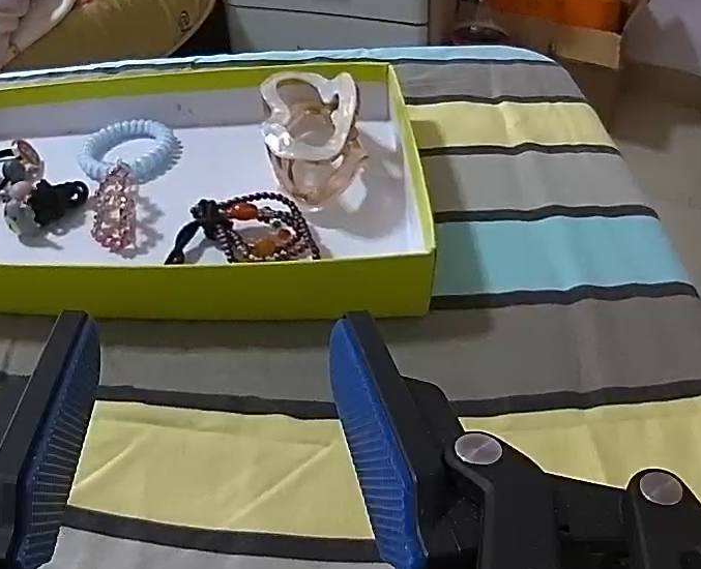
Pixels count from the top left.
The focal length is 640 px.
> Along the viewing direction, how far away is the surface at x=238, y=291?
23.4 centimetres
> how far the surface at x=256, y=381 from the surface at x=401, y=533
15.4 centimetres
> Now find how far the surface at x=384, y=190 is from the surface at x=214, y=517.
17.4 centimetres
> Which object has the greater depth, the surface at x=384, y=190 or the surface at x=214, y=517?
the surface at x=384, y=190
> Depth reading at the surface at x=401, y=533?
8.1 centimetres
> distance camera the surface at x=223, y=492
19.7 centimetres
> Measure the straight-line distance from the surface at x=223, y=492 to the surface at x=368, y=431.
11.6 centimetres
